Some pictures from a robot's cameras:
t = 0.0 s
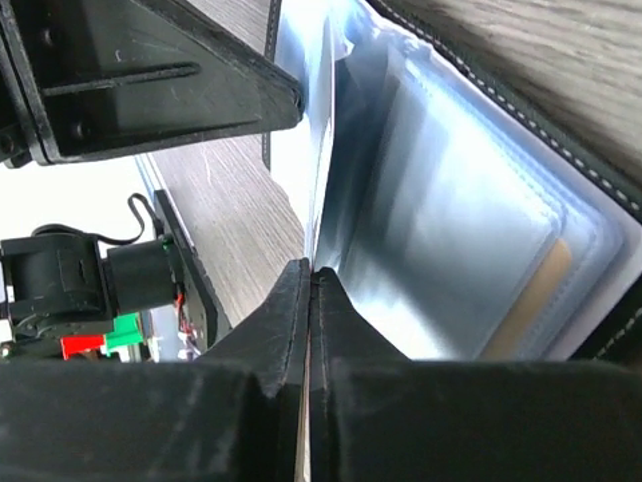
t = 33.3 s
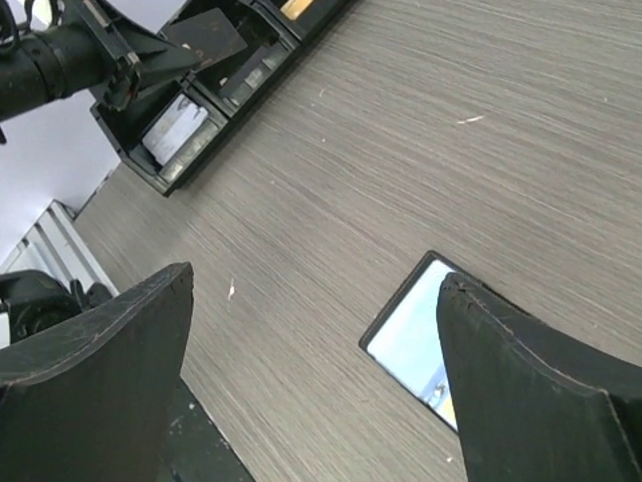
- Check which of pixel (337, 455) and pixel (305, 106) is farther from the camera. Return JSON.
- {"result": "pixel (305, 106)"}
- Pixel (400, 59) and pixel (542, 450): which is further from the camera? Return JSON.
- {"result": "pixel (400, 59)"}
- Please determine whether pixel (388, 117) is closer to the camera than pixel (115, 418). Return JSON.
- {"result": false}
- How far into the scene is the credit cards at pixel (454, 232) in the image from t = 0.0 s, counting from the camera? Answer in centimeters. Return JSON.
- {"result_cm": 11.8}
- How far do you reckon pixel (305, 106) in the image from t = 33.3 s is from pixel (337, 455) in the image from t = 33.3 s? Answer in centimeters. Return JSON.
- {"result_cm": 36.9}
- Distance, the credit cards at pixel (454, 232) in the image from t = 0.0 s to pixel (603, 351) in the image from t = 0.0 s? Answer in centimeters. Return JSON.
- {"result_cm": 3.9}
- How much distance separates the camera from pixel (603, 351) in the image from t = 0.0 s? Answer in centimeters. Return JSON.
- {"result_cm": 9.1}
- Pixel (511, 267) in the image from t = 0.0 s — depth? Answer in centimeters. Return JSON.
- {"result_cm": 10.4}
